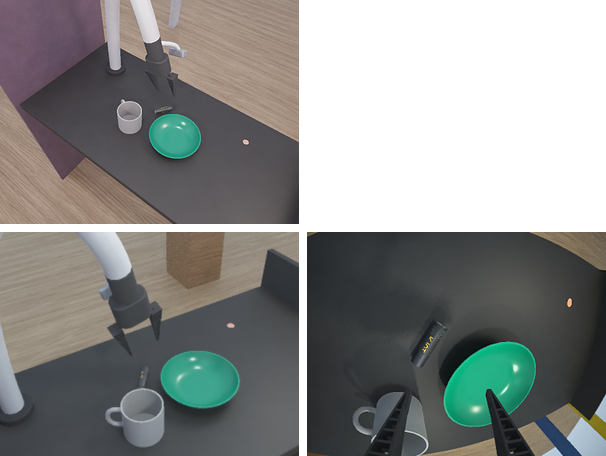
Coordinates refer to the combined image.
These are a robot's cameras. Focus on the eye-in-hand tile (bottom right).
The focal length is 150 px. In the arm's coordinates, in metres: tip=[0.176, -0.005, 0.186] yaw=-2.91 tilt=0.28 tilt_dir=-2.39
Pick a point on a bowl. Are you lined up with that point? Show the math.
Bowl: at (493, 373)
Spot straight below the gripper: (432, 349)
Error right in the image ~ 0.116 m
Error up in the image ~ -0.069 m
Image right, in the arm's axes = (cos(yaw), sin(yaw)) = (cos(-2.91), sin(-2.91)) = (-0.973, -0.230)
Image up, in the arm's axes = (-sin(yaw), cos(yaw)) = (0.230, -0.973)
Move = error right * image right + error up * image up = 0.116 * (-0.973, -0.230) + (-0.069) * (0.230, -0.973) = (-0.129, 0.040) m
New position = tip + move = (0.176, -0.005) + (-0.129, 0.040) = (0.047, 0.035) m
Length of the move = sqrt((-0.129)**2 + 0.040**2) = 0.135 m
Lined up (within 0.02 m)? 0.135 >= 0.02, so no
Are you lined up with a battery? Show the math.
Battery: at (429, 344)
Spot straight below the gripper: (432, 349)
Error right in the image ~ -0.004 m
Error up in the image ~ 0.009 m
Image right, in the arm's axes = (cos(yaw), sin(yaw)) = (cos(-2.91), sin(-2.91)) = (-0.973, -0.230)
Image up, in the arm's axes = (-sin(yaw), cos(yaw)) = (0.230, -0.973)
Move = error right * image right + error up * image up = -0.004 * (-0.973, -0.230) + 0.009 * (0.230, -0.973) = (0.006, -0.008) m
New position = tip + move = (0.176, -0.005) + (0.006, -0.008) = (0.182, -0.013) m
Length of the move = sqrt(0.006**2 + (-0.008)**2) = 0.010 m
Lined up (within 0.02 m)? 0.010 < 0.02, so yes
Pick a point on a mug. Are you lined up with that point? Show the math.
Mug: at (412, 423)
Spot straight below the gripper: (432, 349)
Error right in the image ~ -0.042 m
Error up in the image ~ -0.092 m
Image right, in the arm's axes = (cos(yaw), sin(yaw)) = (cos(-2.91), sin(-2.91)) = (-0.973, -0.230)
Image up, in the arm's axes = (-sin(yaw), cos(yaw)) = (0.230, -0.973)
Move = error right * image right + error up * image up = -0.042 * (-0.973, -0.230) + (-0.092) * (0.230, -0.973) = (0.020, 0.099) m
New position = tip + move = (0.176, -0.005) + (0.020, 0.099) = (0.196, 0.094) m
Length of the move = sqrt(0.020**2 + 0.099**2) = 0.101 m
Lined up (within 0.02 m)? 0.101 >= 0.02, so no
